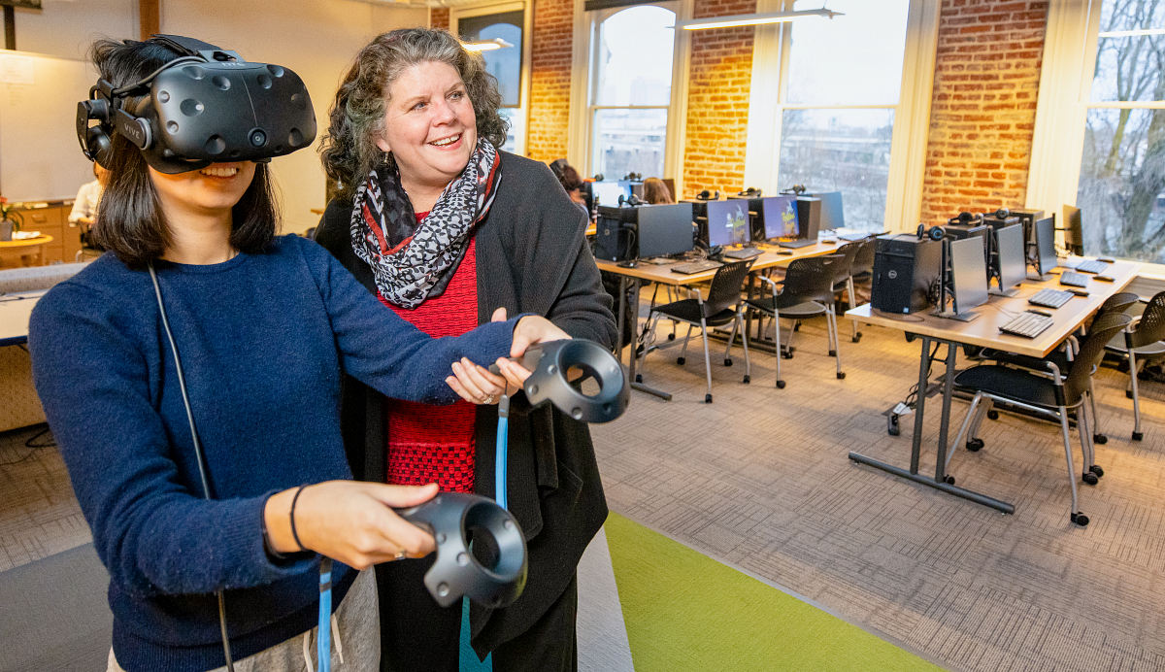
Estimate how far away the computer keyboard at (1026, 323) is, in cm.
344.1
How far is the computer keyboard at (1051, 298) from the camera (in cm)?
410.9
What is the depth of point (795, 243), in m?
6.32
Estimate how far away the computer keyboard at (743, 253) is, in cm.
562.9
